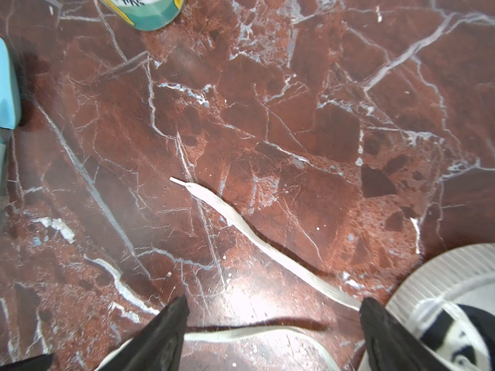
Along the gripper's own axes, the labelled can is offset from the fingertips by 105 millimeters left, 131 millimeters up and 166 millimeters forward.
